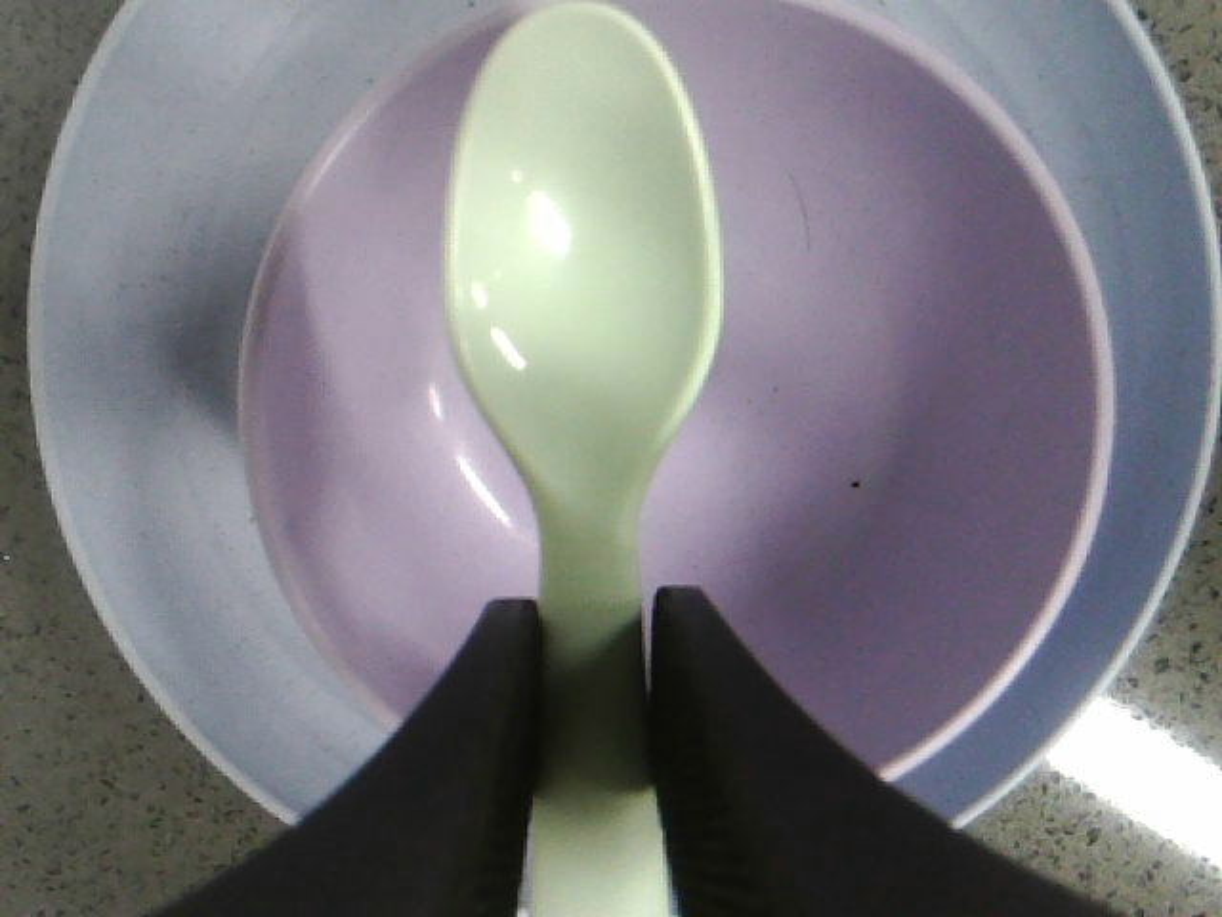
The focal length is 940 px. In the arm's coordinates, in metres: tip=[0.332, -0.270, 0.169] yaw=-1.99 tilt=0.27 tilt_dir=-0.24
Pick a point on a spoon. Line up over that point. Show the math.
Spoon: pixel (583, 344)
Where the gripper would land: (592, 654)
Gap right in the image ≈ -0.002 m
Gap up in the image ≈ 0.039 m
Image right, in the arm's axes = (cos(yaw), sin(yaw)) = (cos(-1.99), sin(-1.99)) = (-0.407, -0.913)
Image up, in the arm's axes = (-sin(yaw), cos(yaw)) = (0.913, -0.407)
Move = gap right · image right + gap up · image up = -0.002 · (-0.407, -0.913) + 0.039 · (0.913, -0.407) = (0.036, -0.014) m
Goal = tip + move = (0.332, -0.270) + (0.036, -0.014) = (0.368, -0.284) m
Length of the move = √(0.036² + (-0.014)²) = 0.039 m
Lined up to begin with (within 0.02 m)? 0.039 ≥ 0.02, so no
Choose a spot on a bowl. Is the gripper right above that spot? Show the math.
Bowl: pixel (917, 440)
Where the gripper would land: (592, 654)
Gap right in the image ≈ 0.056 m
Gap up in the image ≈ 0.022 m
Image right, in the arm's axes = (cos(yaw), sin(yaw)) = (cos(-1.99), sin(-1.99)) = (-0.407, -0.913)
Image up, in the arm's axes = (-sin(yaw), cos(yaw)) = (0.913, -0.407)
Move = gap right · image right + gap up · image up = 0.056 · (-0.407, -0.913) + 0.022 · (0.913, -0.407) = (-0.003, -0.060) m
Goal = tip + move = (0.332, -0.270) + (-0.003, -0.060) = (0.329, -0.330) m
Length of the move = √((-0.003)² + (-0.060)²) = 0.060 m
Lined up (within 0.02 m)? 0.060 ≥ 0.02, so no
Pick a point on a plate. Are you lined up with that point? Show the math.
Plate: pixel (134, 287)
Where the gripper would land: (592, 654)
Gap right in the image ≈ -0.095 m
Gap up in the image ≈ 0.048 m
Image right, in the arm's axes = (cos(yaw), sin(yaw)) = (cos(-1.99), sin(-1.99)) = (-0.407, -0.913)
Image up, in the arm's axes = (-sin(yaw), cos(yaw)) = (0.913, -0.407)
Move = gap right · image right + gap up · image up = -0.095 · (-0.407, -0.913) + 0.048 · (0.913, -0.407) = (0.082, 0.067) m
Goal = tip + move = (0.332, -0.270) + (0.082, 0.067) = (0.414, -0.203) m
Length of the move = √(0.082² + 0.067²) = 0.106 m
Lined up (within 0.02 m)? 0.106 ≥ 0.02, so no
